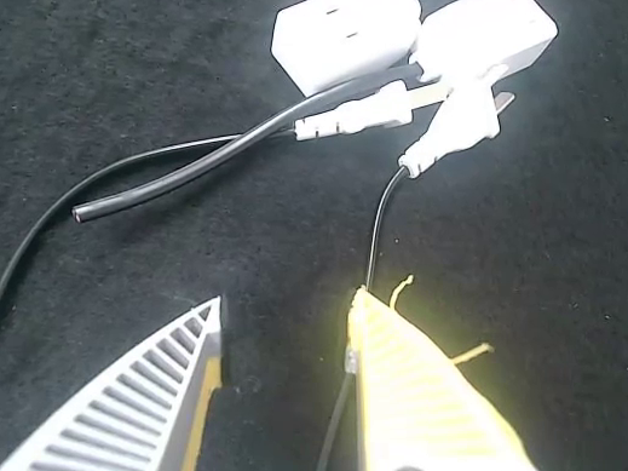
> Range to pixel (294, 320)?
16.7 cm, roughly.
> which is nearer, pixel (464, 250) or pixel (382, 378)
Pixel (382, 378) is in front.
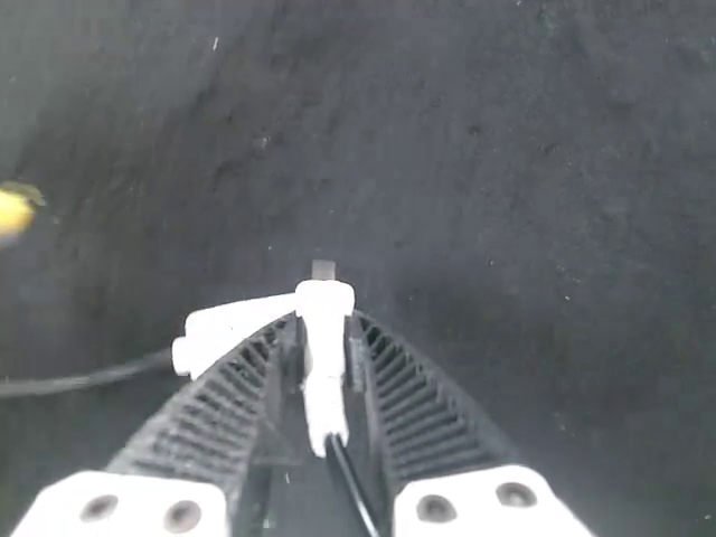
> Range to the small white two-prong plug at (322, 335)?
12.3 cm, roughly.
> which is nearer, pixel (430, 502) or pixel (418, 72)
Pixel (430, 502) is in front.
